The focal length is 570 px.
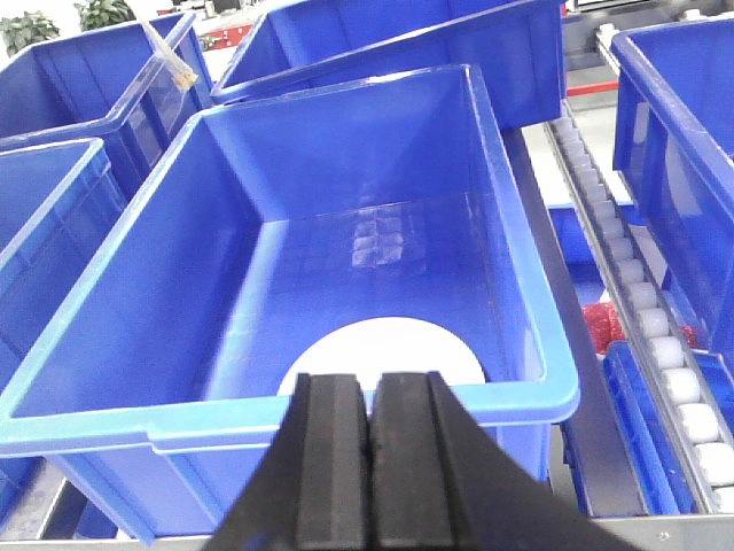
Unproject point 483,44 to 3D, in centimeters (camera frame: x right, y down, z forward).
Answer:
(14.8, -27.2, 72.8)

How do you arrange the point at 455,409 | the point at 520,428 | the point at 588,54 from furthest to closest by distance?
the point at 588,54 > the point at 520,428 > the point at 455,409

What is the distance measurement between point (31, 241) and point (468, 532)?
0.588m

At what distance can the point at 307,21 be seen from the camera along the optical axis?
107.2cm

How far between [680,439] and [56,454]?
17.37 inches

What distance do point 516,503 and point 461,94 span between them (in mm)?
641

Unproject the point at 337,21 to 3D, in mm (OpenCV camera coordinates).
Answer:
(-56, -447, 1078)

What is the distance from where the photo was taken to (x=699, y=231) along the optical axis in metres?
0.502

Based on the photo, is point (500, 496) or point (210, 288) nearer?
point (500, 496)

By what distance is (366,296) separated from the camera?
62.5 cm

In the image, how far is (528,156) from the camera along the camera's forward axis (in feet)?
2.551

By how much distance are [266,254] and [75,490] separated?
1.098 feet

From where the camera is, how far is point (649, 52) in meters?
0.654

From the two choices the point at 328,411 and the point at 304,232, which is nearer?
the point at 328,411

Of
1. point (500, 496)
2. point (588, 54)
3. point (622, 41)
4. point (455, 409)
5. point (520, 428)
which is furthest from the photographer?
point (588, 54)

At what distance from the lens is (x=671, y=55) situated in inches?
25.99

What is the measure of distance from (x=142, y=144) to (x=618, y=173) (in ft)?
2.029

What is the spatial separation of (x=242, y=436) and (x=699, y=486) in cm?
32.8

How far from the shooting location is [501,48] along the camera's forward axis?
739 mm

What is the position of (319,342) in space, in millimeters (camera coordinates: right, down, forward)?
(-47, 84, 560)

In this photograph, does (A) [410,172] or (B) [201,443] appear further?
(A) [410,172]

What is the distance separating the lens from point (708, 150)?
0.450m

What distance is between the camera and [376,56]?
2.371 feet
